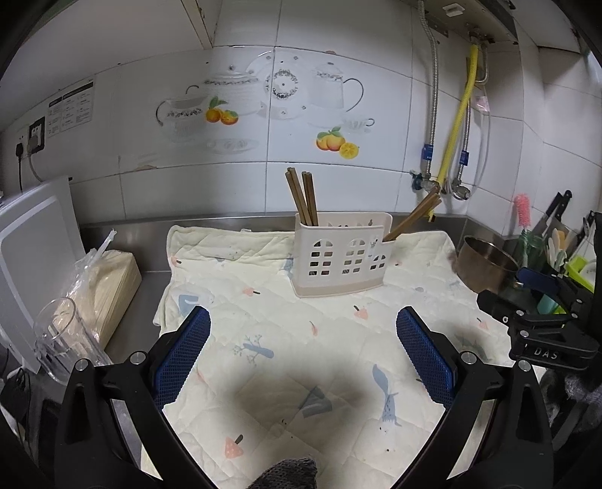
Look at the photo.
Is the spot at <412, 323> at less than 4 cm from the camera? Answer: No
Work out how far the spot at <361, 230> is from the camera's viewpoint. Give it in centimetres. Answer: About 38.1 cm
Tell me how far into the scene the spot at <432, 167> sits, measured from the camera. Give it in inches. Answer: About 21.3 in
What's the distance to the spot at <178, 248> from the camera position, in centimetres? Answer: About 42.9 cm
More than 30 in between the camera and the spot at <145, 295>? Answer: No
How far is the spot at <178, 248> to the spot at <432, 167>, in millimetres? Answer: About 656 mm
